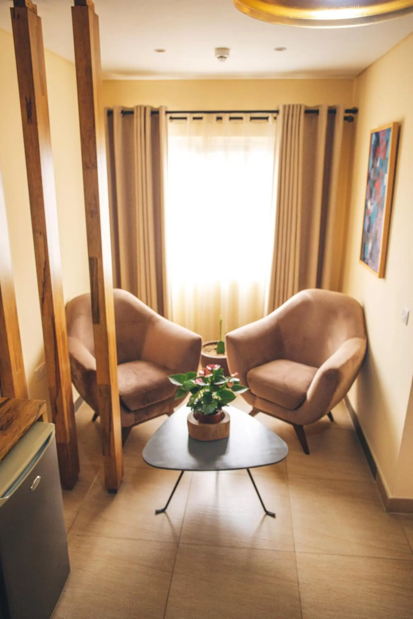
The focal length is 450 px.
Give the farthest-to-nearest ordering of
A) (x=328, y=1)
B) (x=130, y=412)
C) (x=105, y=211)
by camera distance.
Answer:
(x=130, y=412), (x=105, y=211), (x=328, y=1)

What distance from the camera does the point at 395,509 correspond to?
2.40 metres

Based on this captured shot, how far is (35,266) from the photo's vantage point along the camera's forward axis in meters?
2.47

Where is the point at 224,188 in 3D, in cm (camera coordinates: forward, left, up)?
(376, -15, 101)

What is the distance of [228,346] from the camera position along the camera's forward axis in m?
3.10

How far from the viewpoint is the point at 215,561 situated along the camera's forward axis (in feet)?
6.86

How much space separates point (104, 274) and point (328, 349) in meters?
1.73

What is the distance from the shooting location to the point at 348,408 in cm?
340

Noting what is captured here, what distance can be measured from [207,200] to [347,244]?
4.02 feet

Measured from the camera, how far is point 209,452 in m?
2.24

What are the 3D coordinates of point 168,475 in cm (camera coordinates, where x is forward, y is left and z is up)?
(268, 23, -99)

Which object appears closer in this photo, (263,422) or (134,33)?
(134,33)

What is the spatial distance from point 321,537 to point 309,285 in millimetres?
2032

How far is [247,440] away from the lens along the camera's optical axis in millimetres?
2342

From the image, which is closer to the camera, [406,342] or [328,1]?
[328,1]

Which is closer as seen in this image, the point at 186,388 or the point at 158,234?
the point at 186,388

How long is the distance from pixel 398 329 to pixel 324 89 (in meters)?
2.20

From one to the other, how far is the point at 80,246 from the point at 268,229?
153 cm

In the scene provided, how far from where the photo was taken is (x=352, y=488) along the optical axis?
257 centimetres

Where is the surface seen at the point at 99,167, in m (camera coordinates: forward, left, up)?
(2.07, 0.49, 0.65)

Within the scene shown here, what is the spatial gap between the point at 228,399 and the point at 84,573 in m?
1.02

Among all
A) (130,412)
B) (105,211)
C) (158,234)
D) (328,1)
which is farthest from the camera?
(158,234)

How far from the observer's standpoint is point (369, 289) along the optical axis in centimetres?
296
